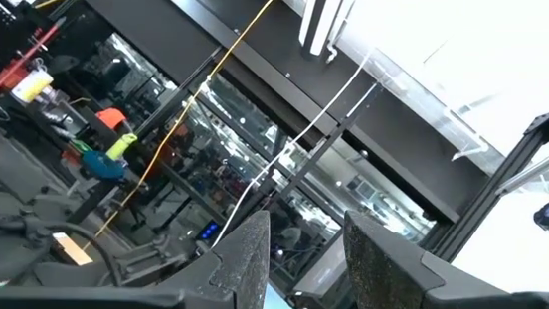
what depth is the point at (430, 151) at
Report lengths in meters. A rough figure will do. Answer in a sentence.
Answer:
That's 3.5 meters.
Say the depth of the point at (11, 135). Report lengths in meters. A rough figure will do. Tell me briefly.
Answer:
Around 3.1 meters.
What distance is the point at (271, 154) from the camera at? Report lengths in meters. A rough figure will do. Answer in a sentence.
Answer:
I'd estimate 3.6 meters.
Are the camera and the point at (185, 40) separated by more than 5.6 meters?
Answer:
no
